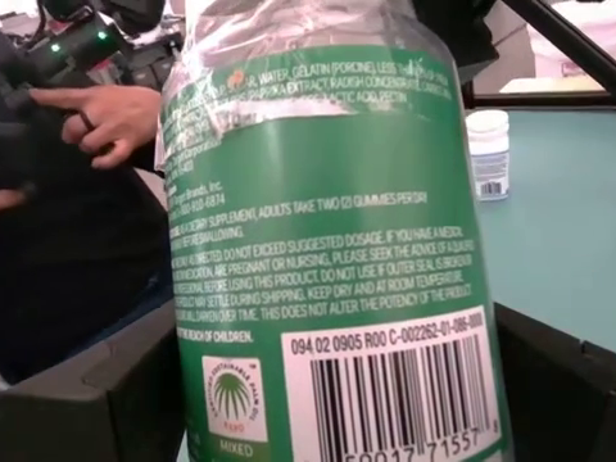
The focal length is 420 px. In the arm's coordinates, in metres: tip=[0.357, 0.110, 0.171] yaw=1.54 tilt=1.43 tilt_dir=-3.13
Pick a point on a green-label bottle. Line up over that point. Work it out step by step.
Green-label bottle: pixel (335, 244)
Where the gripper would land: (325, 303)
Offset right in the picture ~ 0.008 m
Offset up in the picture ~ -0.032 m, after correcting for the viewing angle (in raw pixels, the point is above the landing spot)
Picture right, in the arm's axes = (cos(yaw), sin(yaw)) = (cos(1.54), sin(1.54)) = (0.031, 1.000)
Picture up, in the arm's axes = (-sin(yaw), cos(yaw)) = (-1.000, 0.031)
Move = offset right * picture right + offset up * picture up = 0.008 * (0.031, 1.000) + (-0.032) * (-1.000, 0.031) = (0.032, 0.007) m
Target = tip + move = (0.357, 0.110) + (0.032, 0.007) = (0.389, 0.117) m
Length of the move = sqrt(0.032**2 + 0.007**2) = 0.033 m
Lined up before the move (within 0.02 m)? 0.033 >= 0.02, so no
